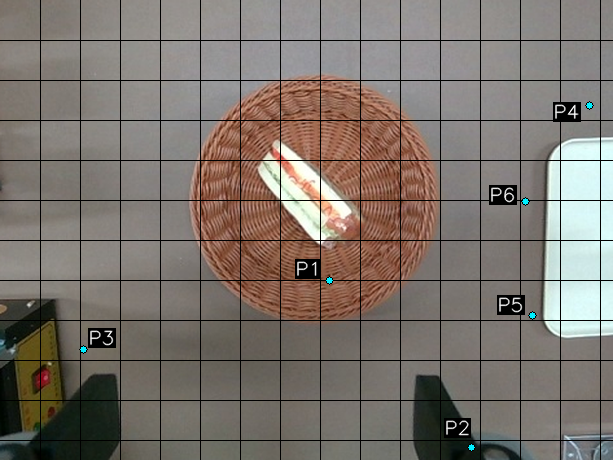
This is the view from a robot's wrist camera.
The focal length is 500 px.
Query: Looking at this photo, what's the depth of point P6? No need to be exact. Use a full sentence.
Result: The estimated depth of point P6 from the camera is 63 centimetres.
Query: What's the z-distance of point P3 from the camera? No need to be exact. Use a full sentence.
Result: The range from the camera to point P3 is 65 centimetres.
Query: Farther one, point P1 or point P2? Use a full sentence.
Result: Seen from the camera, of point P1 and point P2 the further one is point P1.
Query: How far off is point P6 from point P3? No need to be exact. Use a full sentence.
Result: Measured point to point, point P3 and point P6 are 59 centimetres apart.
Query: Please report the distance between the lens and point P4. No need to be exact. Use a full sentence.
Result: The distance between the lens and point P4 is 60 centimetres.
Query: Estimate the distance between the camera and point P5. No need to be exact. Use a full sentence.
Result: From where the picture was taken, point P5 is about 65 centimetres away.
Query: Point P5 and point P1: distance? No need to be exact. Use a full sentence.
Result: Going straight from point P5 to point P1 covers 27 centimetres.
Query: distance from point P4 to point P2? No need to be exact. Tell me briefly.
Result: From point P4 to point P2 it is 62 centimetres.
